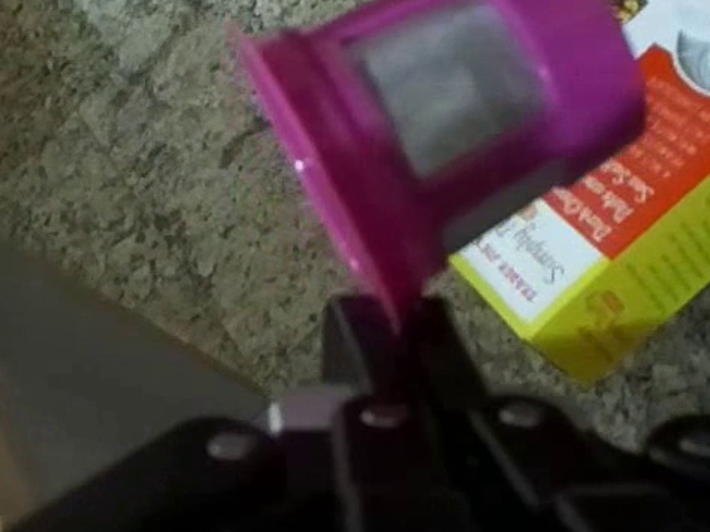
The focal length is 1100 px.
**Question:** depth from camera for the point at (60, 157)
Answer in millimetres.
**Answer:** 847 millimetres.

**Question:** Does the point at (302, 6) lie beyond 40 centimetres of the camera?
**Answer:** Yes.

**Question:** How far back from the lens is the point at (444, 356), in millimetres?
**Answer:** 150 millimetres.

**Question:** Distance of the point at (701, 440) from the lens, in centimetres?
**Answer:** 12.8 centimetres.

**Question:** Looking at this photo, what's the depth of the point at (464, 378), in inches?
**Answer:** 5.7 inches.

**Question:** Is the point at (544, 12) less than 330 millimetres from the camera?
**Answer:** Yes.

